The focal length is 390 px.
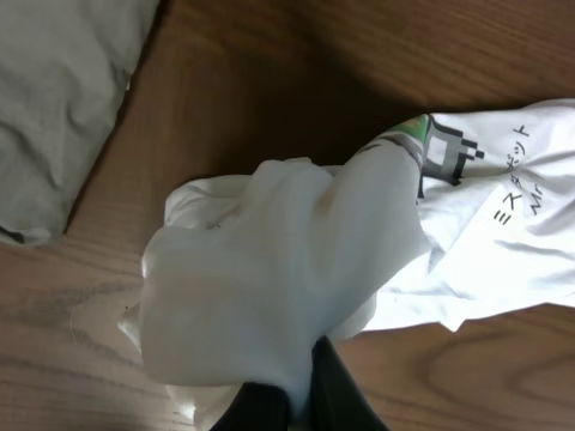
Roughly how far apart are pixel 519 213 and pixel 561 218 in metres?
0.04

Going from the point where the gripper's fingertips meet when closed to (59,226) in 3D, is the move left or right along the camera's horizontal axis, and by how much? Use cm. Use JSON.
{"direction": "left", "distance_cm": 15.6}

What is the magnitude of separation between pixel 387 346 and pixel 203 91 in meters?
0.26

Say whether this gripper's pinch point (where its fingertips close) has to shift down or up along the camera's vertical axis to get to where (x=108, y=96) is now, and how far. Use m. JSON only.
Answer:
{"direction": "up", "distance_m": 0.111}

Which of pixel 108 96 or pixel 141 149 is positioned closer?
pixel 108 96

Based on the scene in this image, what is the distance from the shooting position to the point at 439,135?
0.31 metres

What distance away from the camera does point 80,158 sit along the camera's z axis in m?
0.25

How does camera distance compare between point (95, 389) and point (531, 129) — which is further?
point (531, 129)

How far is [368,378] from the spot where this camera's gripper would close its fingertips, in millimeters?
263

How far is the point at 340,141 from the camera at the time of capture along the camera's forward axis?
0.32 metres

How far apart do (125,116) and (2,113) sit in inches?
2.99

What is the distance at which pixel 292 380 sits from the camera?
2.99 inches

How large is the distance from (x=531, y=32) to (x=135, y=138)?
353mm

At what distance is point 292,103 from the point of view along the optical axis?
308 millimetres

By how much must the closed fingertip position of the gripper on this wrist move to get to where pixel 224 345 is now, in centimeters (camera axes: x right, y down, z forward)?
(-1.7, -0.4, -0.4)

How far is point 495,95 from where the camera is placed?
338 mm

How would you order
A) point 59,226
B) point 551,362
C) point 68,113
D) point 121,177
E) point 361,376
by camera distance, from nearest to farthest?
point 68,113
point 59,226
point 121,177
point 361,376
point 551,362

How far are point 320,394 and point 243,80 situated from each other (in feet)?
0.90

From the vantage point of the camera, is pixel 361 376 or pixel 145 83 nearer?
pixel 145 83

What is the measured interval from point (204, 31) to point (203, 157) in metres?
0.10

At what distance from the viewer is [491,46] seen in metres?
0.34

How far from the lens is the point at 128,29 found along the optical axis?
24.8cm

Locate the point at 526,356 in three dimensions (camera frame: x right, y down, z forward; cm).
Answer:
(22.3, 13.2, 35.3)

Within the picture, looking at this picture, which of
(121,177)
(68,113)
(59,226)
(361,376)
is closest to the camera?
(68,113)

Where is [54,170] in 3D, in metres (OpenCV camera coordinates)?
(-0.144, -0.028, 0.245)

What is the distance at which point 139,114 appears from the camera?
290 millimetres

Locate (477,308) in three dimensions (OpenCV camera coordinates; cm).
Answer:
(15.7, 7.7, 31.5)
